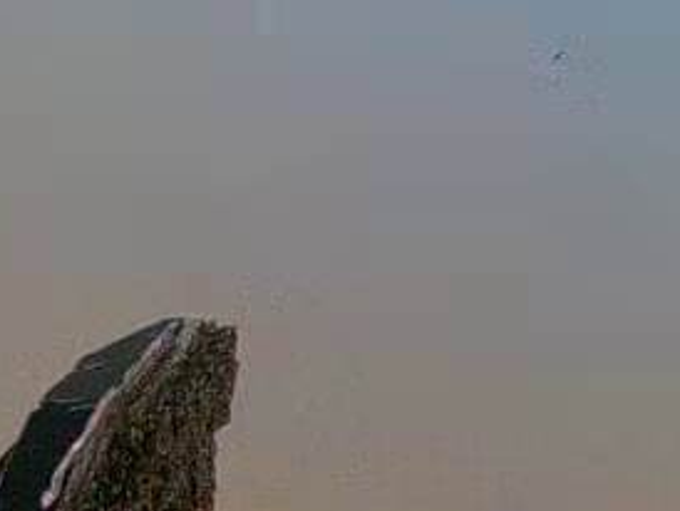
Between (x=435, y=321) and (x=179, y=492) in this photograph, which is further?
(x=435, y=321)

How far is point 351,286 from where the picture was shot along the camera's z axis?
282 mm

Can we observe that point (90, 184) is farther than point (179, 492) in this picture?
Yes

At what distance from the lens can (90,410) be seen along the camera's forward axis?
0.280 ft

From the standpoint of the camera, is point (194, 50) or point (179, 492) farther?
point (194, 50)

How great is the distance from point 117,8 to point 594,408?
0.177 meters

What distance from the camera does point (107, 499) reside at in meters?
0.084

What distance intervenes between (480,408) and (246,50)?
0.415 feet

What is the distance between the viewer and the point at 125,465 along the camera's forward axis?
0.088 metres

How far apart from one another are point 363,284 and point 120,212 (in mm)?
68

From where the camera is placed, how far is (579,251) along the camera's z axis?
280 millimetres

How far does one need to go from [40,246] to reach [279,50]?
0.275 feet

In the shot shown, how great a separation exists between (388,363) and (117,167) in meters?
0.094

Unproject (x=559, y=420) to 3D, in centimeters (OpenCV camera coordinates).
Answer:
(6.6, 5.0, 30.6)

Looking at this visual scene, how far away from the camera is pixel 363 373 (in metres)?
0.295

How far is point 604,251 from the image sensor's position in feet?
0.920

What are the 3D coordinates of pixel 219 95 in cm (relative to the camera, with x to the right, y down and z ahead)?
(-3.0, -4.0, 25.6)

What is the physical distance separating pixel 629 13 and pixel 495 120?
0.139 ft

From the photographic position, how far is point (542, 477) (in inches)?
12.39

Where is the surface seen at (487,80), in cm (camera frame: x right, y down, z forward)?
(3.7, -4.4, 25.6)

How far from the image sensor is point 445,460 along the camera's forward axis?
31.0 cm
